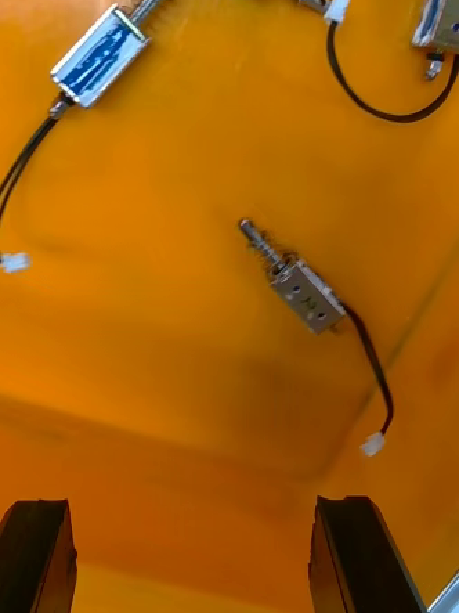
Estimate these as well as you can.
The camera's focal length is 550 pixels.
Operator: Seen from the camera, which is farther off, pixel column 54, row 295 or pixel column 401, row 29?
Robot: Pixel column 54, row 295
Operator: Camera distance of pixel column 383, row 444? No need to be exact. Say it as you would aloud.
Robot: Twenty-three centimetres
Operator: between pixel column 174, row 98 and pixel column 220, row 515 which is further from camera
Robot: Pixel column 220, row 515
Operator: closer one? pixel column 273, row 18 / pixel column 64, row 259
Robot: Pixel column 273, row 18
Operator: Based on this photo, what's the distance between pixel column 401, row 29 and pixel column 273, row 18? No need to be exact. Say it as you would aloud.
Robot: Four centimetres
